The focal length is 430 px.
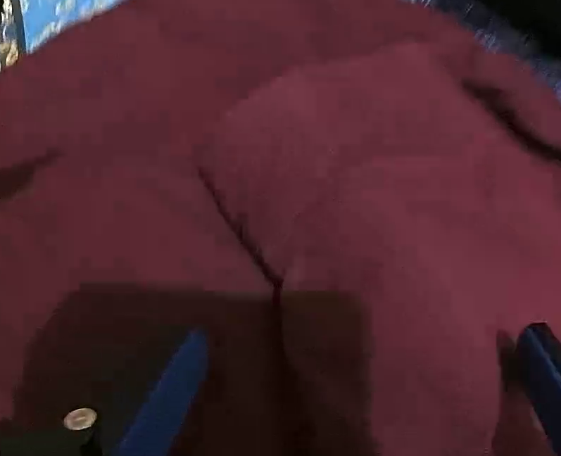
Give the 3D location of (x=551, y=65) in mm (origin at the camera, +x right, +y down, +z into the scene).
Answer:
(161, -100, 213)

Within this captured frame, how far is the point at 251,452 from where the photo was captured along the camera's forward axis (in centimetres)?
10.1

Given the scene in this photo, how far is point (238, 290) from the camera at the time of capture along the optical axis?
0.408ft

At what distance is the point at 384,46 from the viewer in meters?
0.169

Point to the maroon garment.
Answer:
(303, 145)

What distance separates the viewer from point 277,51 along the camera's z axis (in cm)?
16.8

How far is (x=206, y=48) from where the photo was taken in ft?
0.549

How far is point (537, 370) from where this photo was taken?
88 millimetres

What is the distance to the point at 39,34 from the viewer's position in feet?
0.691

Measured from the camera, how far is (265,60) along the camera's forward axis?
0.546 ft
